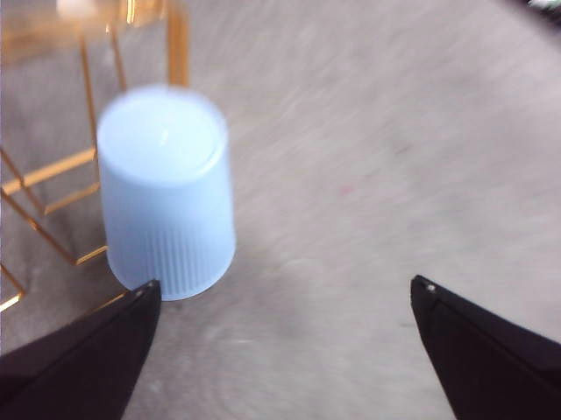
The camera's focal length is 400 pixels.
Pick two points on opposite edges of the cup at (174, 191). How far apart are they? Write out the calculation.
True span ≈ 6.6 cm
Edges: (101, 198), (232, 187)
Span in the image = √((232 − 101)² + (198 − 187)²) = 131 px
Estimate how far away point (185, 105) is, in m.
0.19
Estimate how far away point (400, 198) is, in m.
0.39
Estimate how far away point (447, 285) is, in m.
0.35
